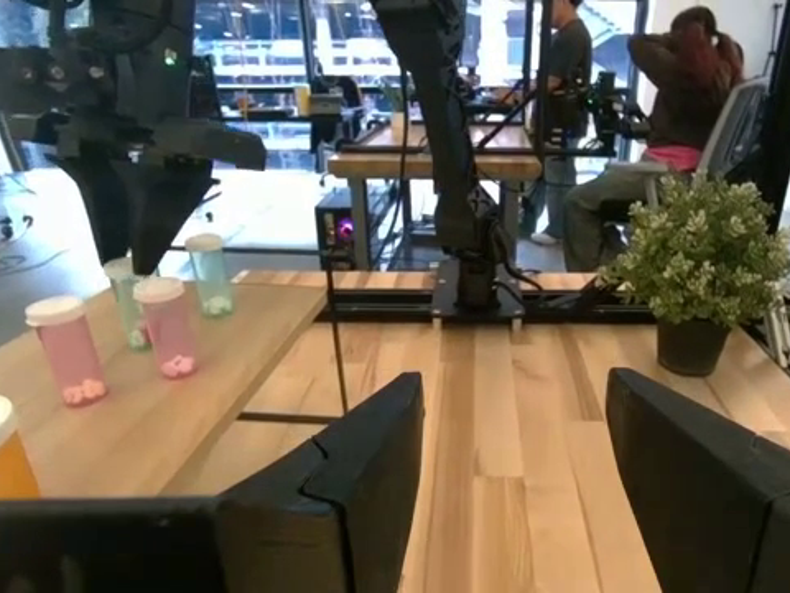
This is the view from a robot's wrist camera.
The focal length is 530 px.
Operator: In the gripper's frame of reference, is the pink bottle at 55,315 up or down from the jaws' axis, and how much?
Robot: The gripper should go 5.0 centimetres down.
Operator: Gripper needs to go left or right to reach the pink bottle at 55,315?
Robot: My answer: left.
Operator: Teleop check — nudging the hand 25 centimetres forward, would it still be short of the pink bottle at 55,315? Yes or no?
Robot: no
